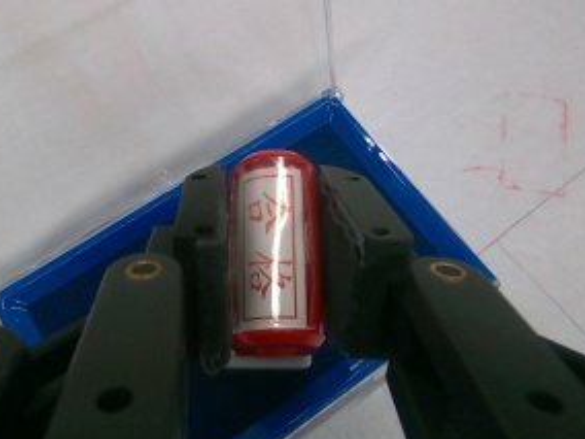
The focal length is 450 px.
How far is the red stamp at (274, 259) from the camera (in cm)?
10.6
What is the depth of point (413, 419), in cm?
7.5
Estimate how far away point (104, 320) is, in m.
0.07
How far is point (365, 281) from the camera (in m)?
0.08
